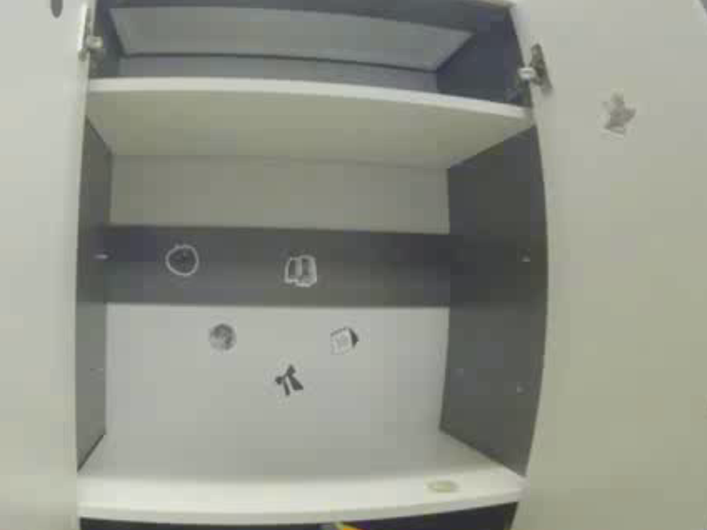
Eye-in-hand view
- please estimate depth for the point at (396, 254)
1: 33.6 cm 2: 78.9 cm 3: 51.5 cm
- 2
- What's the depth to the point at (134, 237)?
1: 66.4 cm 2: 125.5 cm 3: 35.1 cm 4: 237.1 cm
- 1
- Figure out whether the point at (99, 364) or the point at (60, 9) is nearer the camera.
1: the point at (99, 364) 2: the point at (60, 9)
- 2
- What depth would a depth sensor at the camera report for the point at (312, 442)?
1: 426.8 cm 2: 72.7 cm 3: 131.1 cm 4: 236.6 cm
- 2
